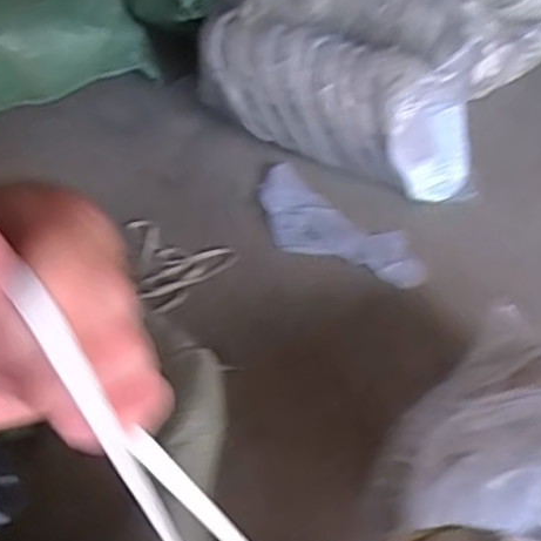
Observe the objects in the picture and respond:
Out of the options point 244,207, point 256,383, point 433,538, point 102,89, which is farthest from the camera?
point 102,89

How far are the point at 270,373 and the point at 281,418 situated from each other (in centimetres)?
6.8

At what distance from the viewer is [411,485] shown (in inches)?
28.45

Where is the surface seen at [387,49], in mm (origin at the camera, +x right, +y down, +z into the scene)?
(178, -337, 1080)

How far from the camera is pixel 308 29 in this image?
1.12 metres

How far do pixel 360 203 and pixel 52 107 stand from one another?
0.65 m

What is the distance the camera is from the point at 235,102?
4.147ft

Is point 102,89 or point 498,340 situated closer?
point 498,340

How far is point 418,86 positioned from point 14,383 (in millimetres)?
957

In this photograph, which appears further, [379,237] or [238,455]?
[379,237]

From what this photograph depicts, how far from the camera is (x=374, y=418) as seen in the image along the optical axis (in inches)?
37.78

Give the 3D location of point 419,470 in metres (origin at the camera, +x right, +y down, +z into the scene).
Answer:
(0.151, 0.203, 0.740)

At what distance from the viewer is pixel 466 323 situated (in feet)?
3.38

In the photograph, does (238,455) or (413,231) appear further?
(413,231)

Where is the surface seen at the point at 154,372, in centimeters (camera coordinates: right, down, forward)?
(-3.6, 3.2, 21.8)

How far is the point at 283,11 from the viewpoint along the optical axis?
3.716 feet

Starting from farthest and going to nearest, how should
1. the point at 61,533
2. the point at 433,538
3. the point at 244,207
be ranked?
the point at 244,207 → the point at 61,533 → the point at 433,538

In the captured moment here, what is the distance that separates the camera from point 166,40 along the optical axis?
1404 mm

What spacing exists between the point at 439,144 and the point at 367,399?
440 millimetres

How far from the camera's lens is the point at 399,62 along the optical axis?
1089 mm

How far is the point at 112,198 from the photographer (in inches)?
52.00

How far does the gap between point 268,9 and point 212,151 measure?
274mm

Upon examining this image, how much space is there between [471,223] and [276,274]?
33.3 centimetres
